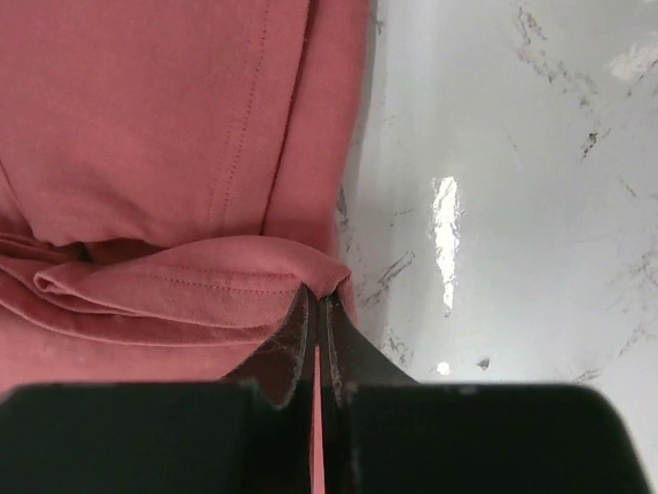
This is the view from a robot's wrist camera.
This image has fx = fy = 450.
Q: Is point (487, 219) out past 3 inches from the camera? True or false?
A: true
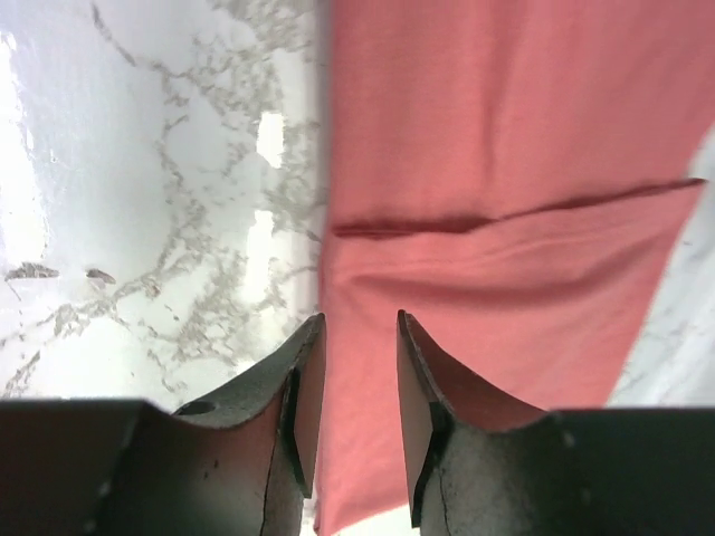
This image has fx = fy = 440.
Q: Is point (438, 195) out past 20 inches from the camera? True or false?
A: false
